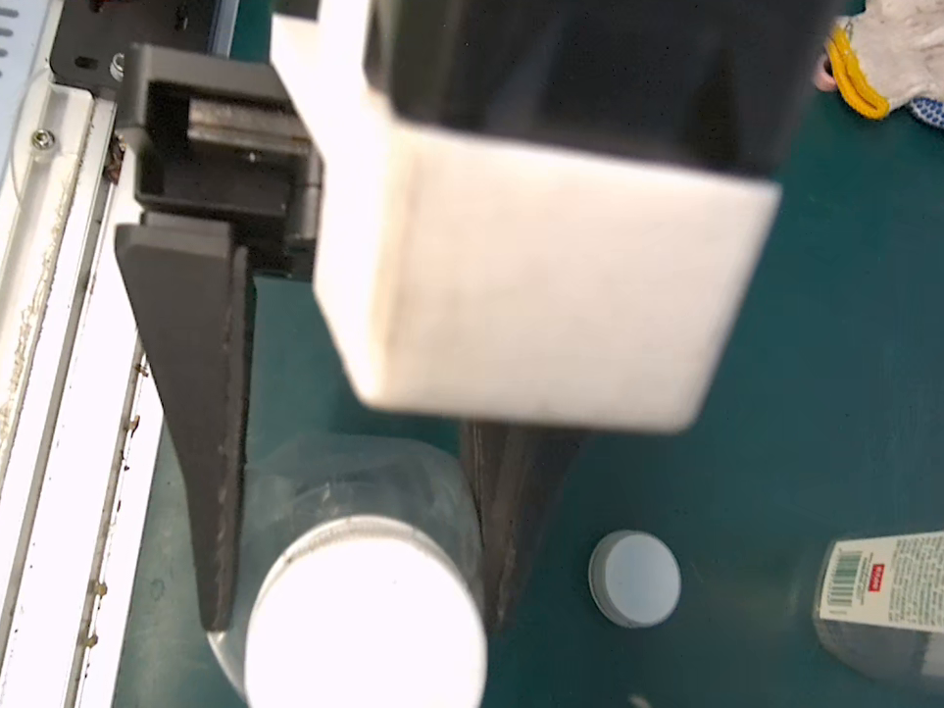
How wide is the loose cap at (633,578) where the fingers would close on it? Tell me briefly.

About 4 centimetres across.

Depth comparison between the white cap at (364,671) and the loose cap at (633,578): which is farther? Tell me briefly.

Farther: the loose cap

